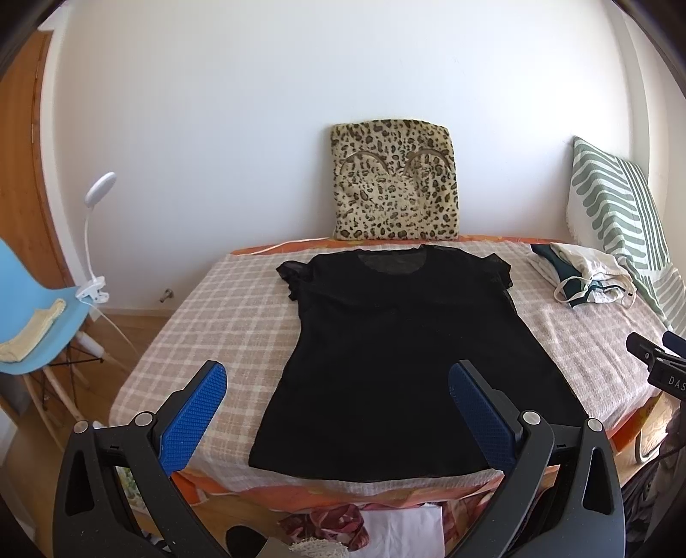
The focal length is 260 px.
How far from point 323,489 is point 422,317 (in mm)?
297

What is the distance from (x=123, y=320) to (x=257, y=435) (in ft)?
4.295

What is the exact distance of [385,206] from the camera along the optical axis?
0.717 meters

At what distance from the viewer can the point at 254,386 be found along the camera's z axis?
0.339m

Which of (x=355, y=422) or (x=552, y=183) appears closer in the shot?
(x=355, y=422)

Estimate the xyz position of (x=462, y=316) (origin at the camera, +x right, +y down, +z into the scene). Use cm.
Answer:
(20.6, 5.6, 40.5)

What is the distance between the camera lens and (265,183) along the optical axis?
0.773 metres

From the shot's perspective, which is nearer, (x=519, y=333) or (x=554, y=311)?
(x=519, y=333)

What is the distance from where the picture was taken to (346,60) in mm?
568

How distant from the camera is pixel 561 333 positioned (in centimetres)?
35.2

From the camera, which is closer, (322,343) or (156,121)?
(322,343)

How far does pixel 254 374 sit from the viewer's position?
358 millimetres

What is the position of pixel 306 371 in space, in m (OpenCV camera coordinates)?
(-0.043, 0.119, 0.347)

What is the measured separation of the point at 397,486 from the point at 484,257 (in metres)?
0.532

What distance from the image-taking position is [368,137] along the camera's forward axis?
661mm

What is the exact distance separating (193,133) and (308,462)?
942mm

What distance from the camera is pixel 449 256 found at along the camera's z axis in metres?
0.587

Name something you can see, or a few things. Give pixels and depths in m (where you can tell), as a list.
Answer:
- blue chair (63,329)
- checked bed cover (227,318): 0.479 m
- leopard-print cushion (395,185): 0.700 m
